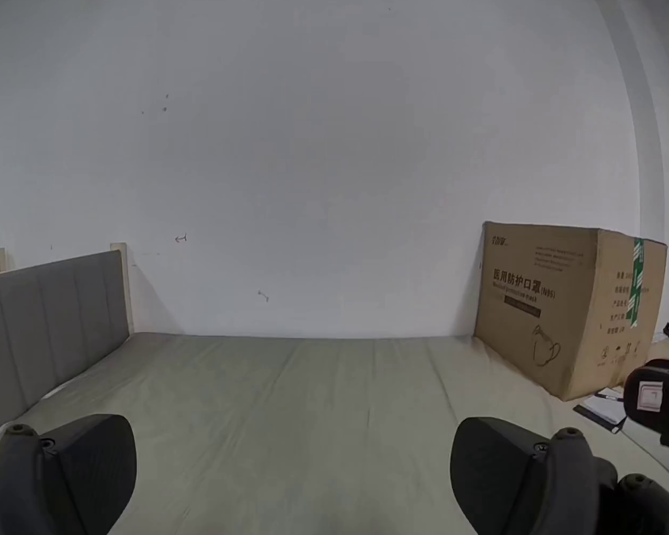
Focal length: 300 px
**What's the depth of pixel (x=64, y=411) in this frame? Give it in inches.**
19.0 inches

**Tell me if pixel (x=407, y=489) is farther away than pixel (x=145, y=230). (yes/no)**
no

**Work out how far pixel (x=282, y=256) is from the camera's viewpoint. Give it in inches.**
44.8 inches

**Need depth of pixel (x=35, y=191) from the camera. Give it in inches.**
37.0 inches

